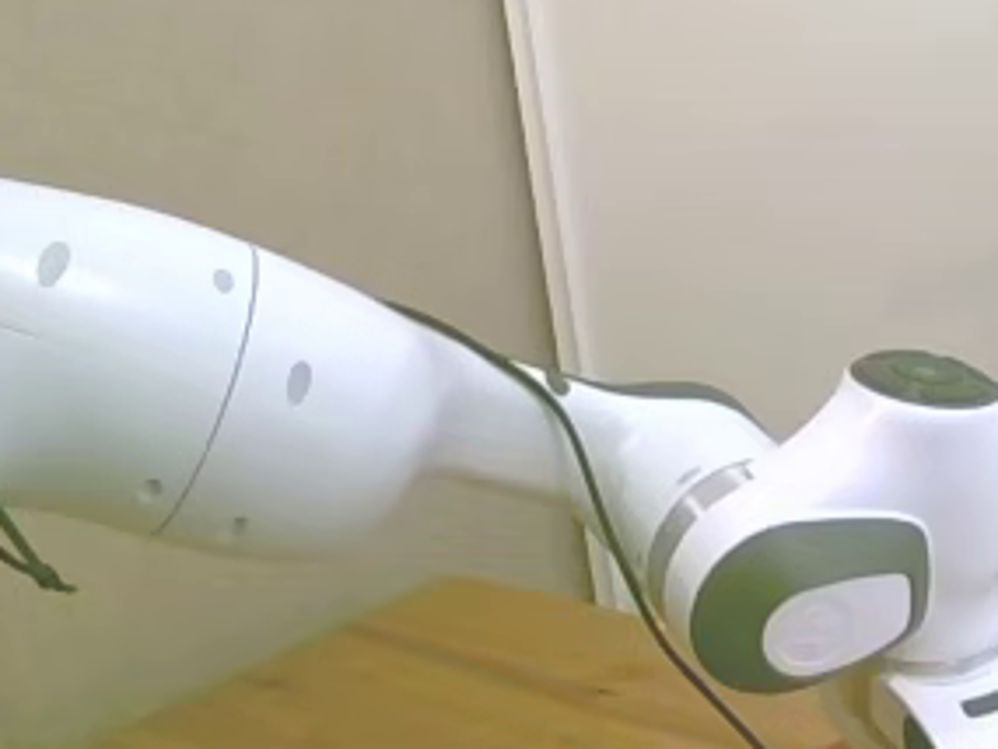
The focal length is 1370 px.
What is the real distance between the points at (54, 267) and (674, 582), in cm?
27.9
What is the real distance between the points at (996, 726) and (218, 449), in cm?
36.5
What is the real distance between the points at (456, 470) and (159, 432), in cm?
19.2
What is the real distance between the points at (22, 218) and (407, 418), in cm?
13.5
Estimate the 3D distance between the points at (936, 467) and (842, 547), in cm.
5.7
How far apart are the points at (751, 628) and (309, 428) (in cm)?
20.7
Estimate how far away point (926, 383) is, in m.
0.584
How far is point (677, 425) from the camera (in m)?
0.641
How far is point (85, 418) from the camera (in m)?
0.416
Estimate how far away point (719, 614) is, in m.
0.560
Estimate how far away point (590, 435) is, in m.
0.636
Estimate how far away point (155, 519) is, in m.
0.446
